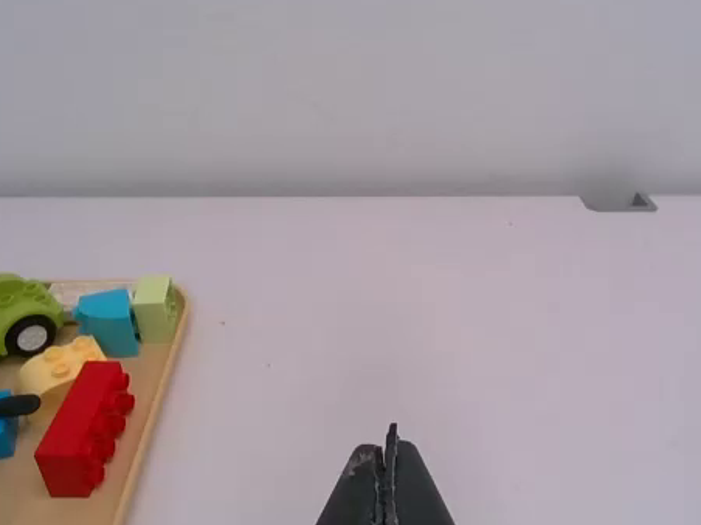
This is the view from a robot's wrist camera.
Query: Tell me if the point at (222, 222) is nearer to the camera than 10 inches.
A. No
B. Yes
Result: A
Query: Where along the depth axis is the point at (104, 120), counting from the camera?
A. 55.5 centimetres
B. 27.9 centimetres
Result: A
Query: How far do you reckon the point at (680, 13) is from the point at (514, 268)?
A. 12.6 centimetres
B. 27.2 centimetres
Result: B
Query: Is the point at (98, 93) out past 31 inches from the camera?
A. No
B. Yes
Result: A
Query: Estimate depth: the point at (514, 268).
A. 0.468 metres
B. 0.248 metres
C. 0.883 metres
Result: A
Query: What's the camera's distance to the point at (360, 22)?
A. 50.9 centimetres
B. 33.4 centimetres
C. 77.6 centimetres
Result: A
